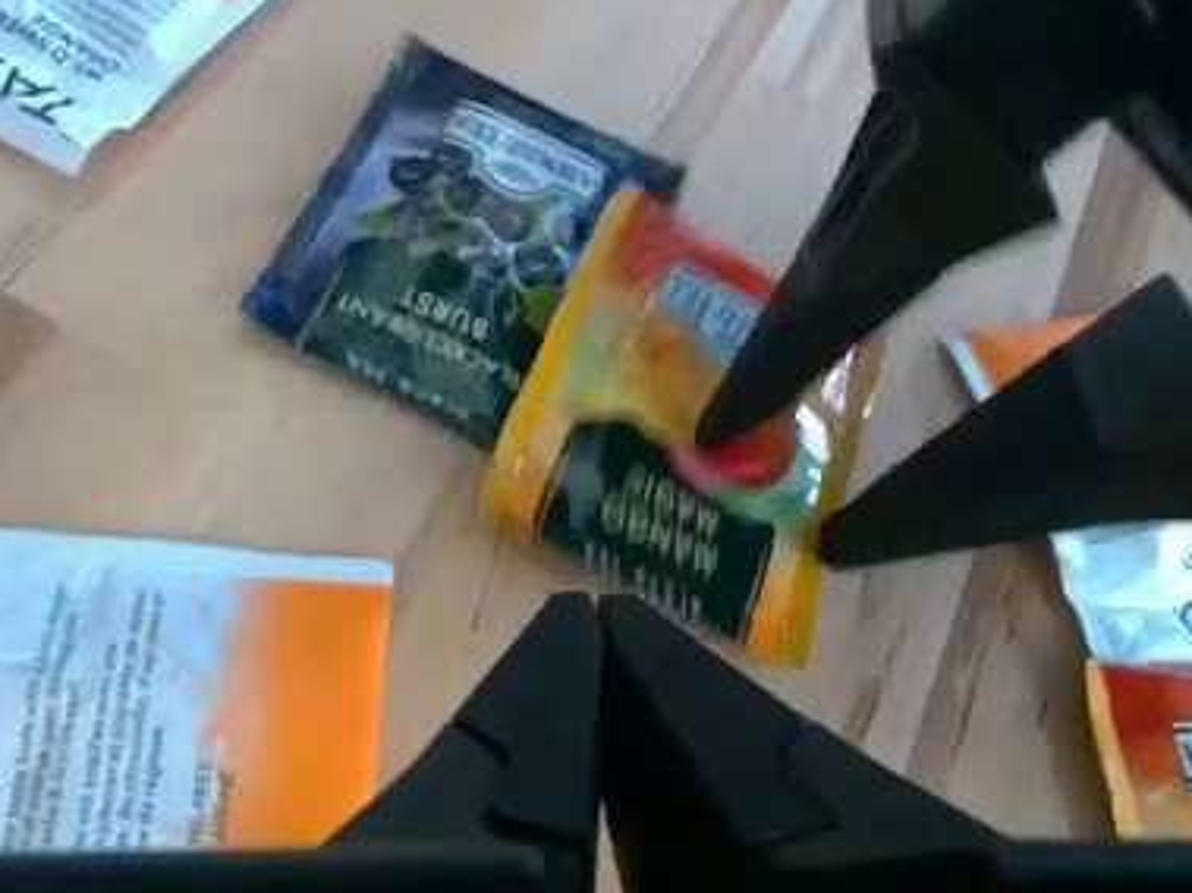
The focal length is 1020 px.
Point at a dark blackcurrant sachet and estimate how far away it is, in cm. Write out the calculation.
Pixel: (413, 281)
Edges: (335, 160), (559, 301)
Size in the image = sqrt((559 - 335)^2 + (301 - 160)^2) = 265 px
Real size ≈ 5.1 cm
Distance from the camera = focal length * real size / size in the image = 1020 * 5.1 / 265 = 19.6 cm
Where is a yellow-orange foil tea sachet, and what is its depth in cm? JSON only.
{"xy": [687, 520], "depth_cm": 18.2}
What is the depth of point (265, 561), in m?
0.165
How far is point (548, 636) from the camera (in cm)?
9.2
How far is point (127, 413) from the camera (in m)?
0.170
